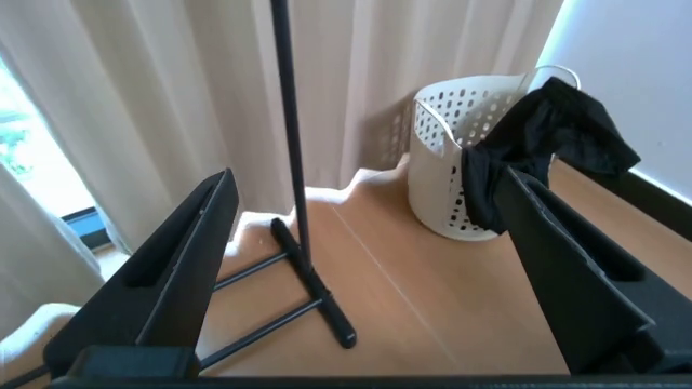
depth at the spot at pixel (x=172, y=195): 83.2 cm.
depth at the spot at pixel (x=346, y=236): 103.4 cm.
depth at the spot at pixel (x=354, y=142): 103.9 cm.
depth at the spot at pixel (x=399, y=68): 93.4 cm.
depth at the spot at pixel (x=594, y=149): 78.5 cm.
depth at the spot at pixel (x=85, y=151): 63.6 cm.
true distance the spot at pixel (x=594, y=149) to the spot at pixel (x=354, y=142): 58.5 cm.
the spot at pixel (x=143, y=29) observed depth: 56.6 cm.
